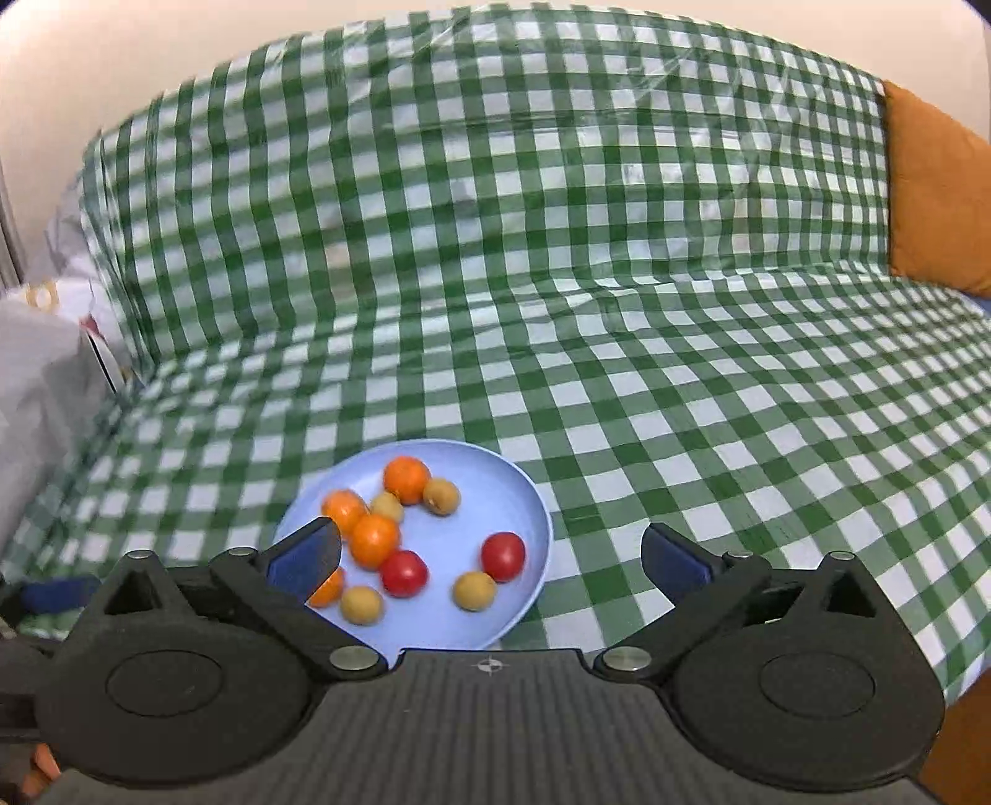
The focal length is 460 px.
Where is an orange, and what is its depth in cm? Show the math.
Pixel: (404, 476)
Endpoints: (397, 497), (413, 458)
Apparent span = √((413 − 397)² + (497 − 458)²) = 42 px
Actual span ≈ 3.2 cm
Depth = focal length × actual span ÷ apparent span = 460 × 3.2 ÷ 42 = 35.0 cm
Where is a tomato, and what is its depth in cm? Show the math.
Pixel: (503, 552)
Endpoints: (480, 557), (524, 557)
Apparent span = 524 − 480 = 44 px
Actual span ≈ 2.8 cm
Depth = focal length × actual span ÷ apparent span = 460 × 2.8 ÷ 44 = 29.3 cm
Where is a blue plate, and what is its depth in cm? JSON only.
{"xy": [500, 498], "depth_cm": 34.1}
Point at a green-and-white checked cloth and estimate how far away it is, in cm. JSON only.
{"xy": [593, 247], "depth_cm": 61.6}
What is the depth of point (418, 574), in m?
0.28
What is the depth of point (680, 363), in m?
0.46
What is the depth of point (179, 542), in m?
0.33
